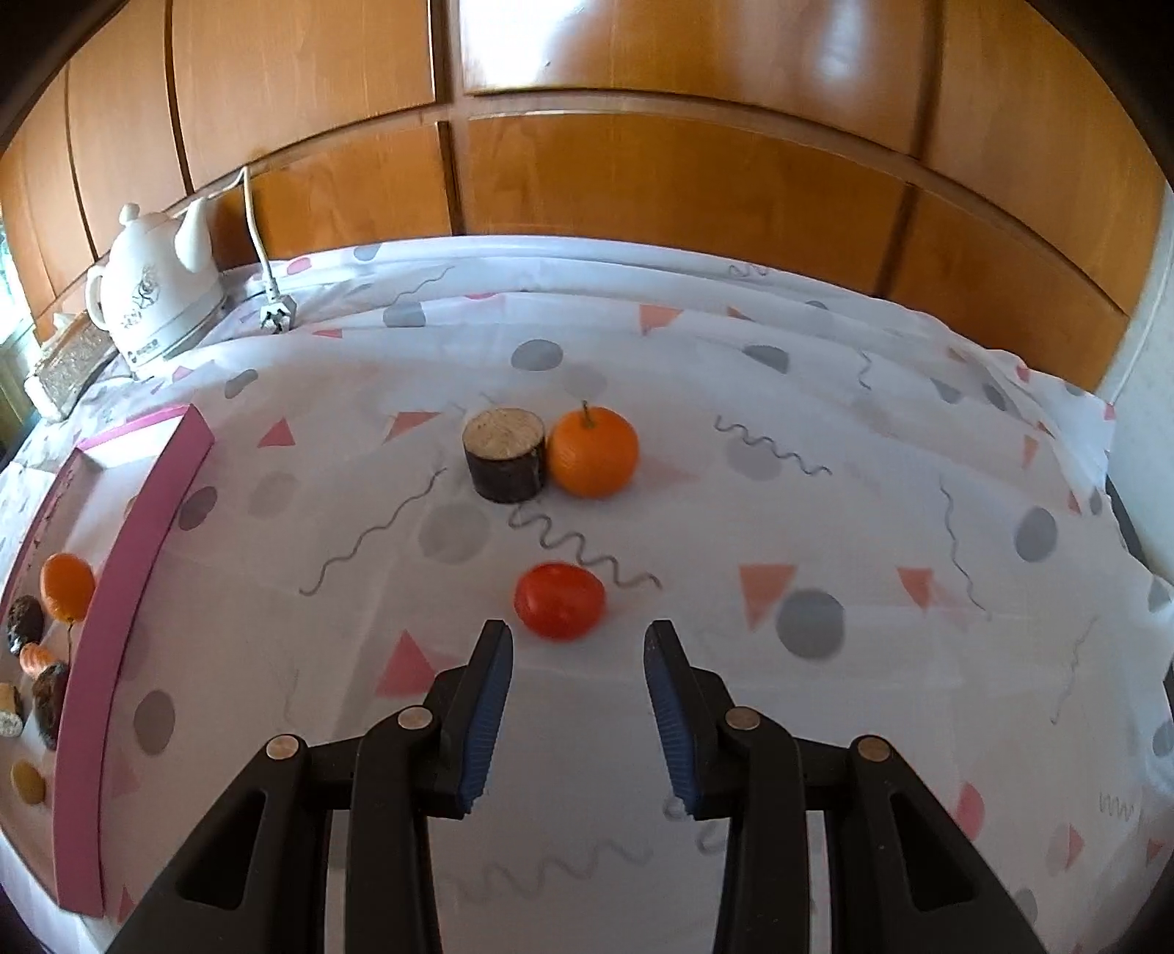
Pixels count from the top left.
What's the camera depth reading for the patterned cloth at (866, 518)? Answer: About 19.1 cm
Please work out how wide the red fruit at (560, 601) is. Answer: About 3.0 cm
How wide is the orange at (593, 448) where the fingers would close on it? Answer: About 3.7 cm
Okay, the red fruit at (560, 601) versus the dark cut cylinder at (503, 442): which one's closer to the camera? Answer: The red fruit
For my lab report, what is the width of the dark cut cylinder at (503, 442)? Answer: About 3.3 cm
The orange at (593, 448) — depth? Answer: About 17.7 cm
